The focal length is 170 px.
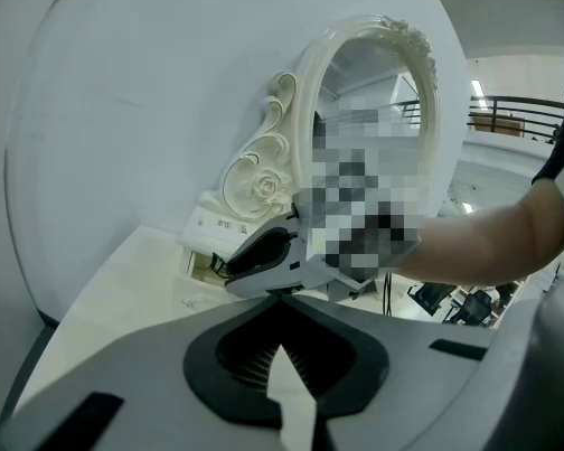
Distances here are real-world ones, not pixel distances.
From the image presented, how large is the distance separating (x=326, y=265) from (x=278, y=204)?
0.281m

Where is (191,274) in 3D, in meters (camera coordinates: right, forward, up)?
(-0.116, 0.200, -0.065)

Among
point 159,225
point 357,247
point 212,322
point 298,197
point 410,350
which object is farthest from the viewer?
point 159,225

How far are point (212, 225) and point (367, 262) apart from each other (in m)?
0.253

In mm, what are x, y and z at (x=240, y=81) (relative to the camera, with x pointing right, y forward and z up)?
(-85, 277, 301)

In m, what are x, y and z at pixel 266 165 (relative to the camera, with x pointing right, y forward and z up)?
(-0.031, 0.333, 0.125)

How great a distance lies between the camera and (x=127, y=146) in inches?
9.88

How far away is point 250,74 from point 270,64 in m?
0.053

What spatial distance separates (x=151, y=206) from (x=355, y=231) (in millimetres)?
403

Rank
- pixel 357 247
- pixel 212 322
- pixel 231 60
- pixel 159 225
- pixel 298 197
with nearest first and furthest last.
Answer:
pixel 212 322
pixel 357 247
pixel 298 197
pixel 231 60
pixel 159 225

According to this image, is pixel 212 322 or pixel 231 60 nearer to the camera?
pixel 212 322

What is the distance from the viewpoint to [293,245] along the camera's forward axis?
0.172 m

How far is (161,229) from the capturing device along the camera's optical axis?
0.342 meters

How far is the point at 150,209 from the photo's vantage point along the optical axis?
31.8 centimetres

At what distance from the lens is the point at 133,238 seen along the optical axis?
276 mm

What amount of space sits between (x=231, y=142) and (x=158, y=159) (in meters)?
0.160

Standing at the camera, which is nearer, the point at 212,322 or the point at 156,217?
the point at 212,322

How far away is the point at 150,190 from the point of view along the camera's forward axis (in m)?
0.304

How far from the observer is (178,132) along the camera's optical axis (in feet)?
0.923

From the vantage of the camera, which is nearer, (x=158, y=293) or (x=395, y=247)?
(x=395, y=247)

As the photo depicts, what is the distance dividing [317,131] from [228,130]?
0.204 m

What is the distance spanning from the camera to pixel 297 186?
36.8 centimetres

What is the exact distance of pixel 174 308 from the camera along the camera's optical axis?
0.627 ft
